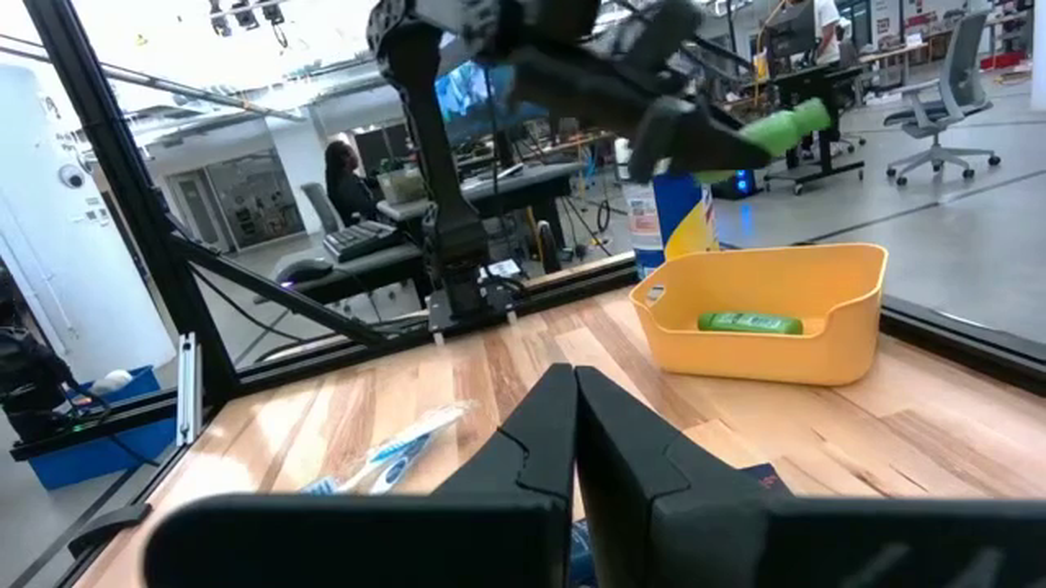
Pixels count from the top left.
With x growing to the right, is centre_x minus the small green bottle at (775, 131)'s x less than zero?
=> yes
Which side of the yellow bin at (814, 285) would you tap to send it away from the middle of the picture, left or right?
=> left
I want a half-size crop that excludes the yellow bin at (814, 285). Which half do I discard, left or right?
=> right
